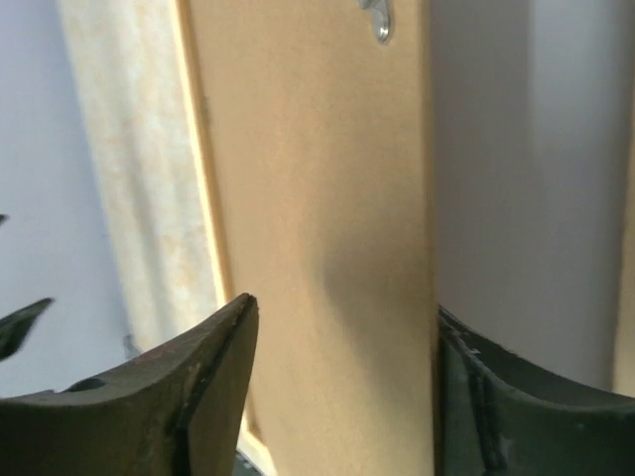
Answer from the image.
Question: I'd like the distance from the camera to the point at (617, 260).
Answer: ~14.6 centimeters

Question: Which object has the greater depth, the point at (147, 151) or the point at (548, 283)?
Answer: the point at (147, 151)

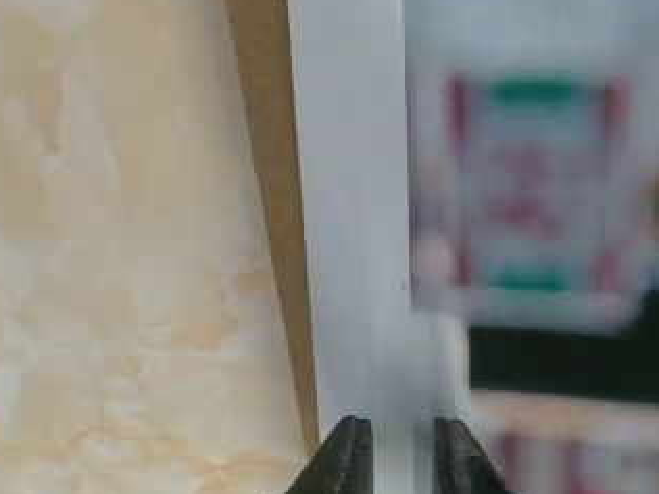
Question: I'd like the distance from the camera to the point at (576, 420).
Answer: ~13.8 centimeters

Question: Which object has the greater depth, the point at (234, 107) or the point at (113, 330)?
Answer: the point at (113, 330)

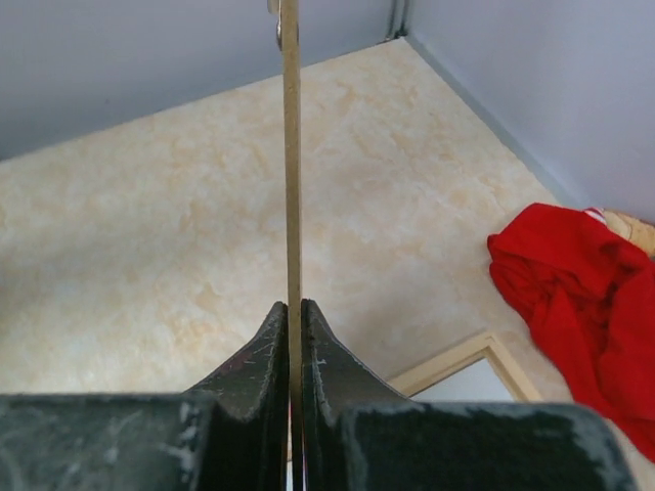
Question: I'd like the distance from the camera to the point at (391, 319).
Answer: ~49.4 centimeters

Question: Which object has the greater depth, the point at (611, 101) or the point at (166, 24)?
Answer: the point at (166, 24)

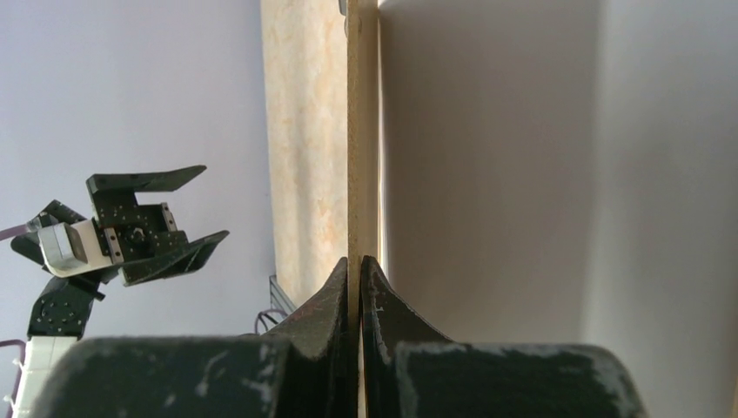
Question: I'd like the distance from the camera to the point at (710, 205).
Answer: ~15.8 centimeters

Question: Which object has the greater depth, the point at (155, 121) or the point at (97, 247)?
Answer: the point at (155, 121)

